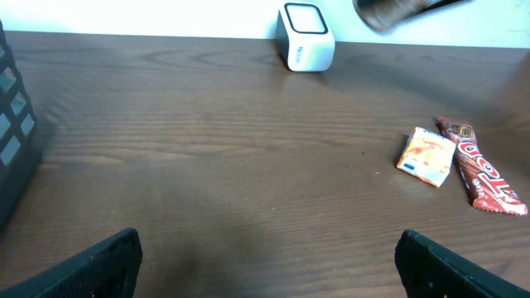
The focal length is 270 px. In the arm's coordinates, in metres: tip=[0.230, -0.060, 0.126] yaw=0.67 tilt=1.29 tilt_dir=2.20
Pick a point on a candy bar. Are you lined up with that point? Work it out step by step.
Candy bar: at (493, 197)
Spot straight below the gripper: below the picture
Offset right in the picture ≈ 0.280 m
Offset up in the picture ≈ 0.141 m
Picture right, in the arm's axes = (cos(yaw), sin(yaw)) = (cos(0.67), sin(0.67)) = (0.784, 0.621)
Picture up, in the arm's axes = (-sin(yaw), cos(yaw)) = (-0.621, 0.784)
Move = offset right · picture right + offset up · picture up = 0.280 · (0.784, 0.621) + 0.141 · (-0.621, 0.784) = (0.132, 0.284) m
Goal = tip + move = (0.230, -0.060) + (0.132, 0.284) = (0.362, 0.224) m
Length of the move = √(0.132² + 0.284²) = 0.313 m
Lined up (within 0.02 m)? 0.313 ≥ 0.02, so no
